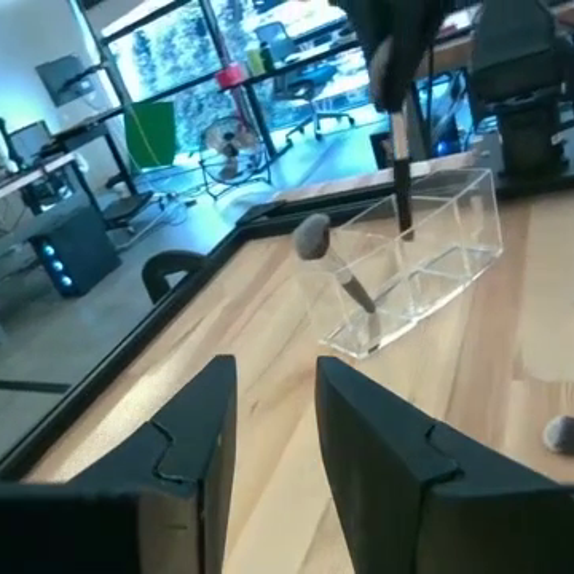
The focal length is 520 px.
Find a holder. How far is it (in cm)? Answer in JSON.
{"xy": [416, 265], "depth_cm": 44.2}
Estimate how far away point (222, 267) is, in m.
0.709
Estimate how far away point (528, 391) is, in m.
0.324
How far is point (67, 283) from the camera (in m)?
3.556
